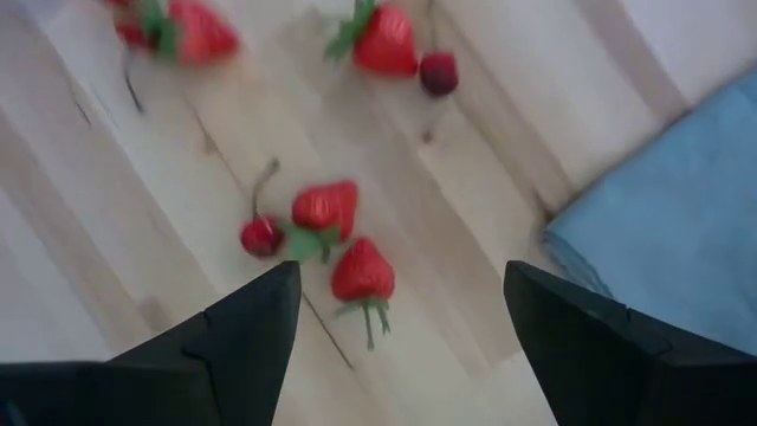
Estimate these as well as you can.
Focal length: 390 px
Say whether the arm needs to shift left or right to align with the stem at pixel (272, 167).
left
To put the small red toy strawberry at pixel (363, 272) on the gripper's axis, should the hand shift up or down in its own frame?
down
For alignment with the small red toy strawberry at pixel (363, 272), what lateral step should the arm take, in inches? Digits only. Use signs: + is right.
-0.6
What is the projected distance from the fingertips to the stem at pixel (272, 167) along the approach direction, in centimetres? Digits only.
10.9
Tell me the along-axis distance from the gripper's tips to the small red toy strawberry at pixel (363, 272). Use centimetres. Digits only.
6.5
